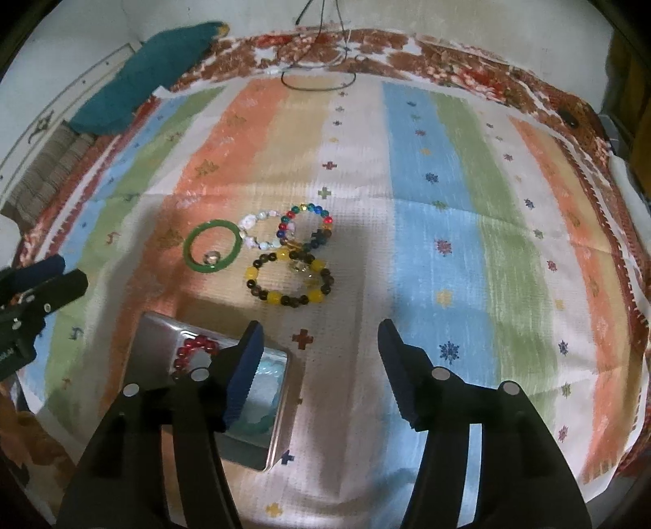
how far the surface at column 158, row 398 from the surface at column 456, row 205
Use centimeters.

34.1 centimeters.

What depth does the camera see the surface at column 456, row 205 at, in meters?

0.285 meters.

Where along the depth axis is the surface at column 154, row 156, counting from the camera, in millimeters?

368 millimeters.

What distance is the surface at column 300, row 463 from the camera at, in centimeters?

16.8 centimeters.

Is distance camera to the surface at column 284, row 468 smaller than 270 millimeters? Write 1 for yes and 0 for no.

1

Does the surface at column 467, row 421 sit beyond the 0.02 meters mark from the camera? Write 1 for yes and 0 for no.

1

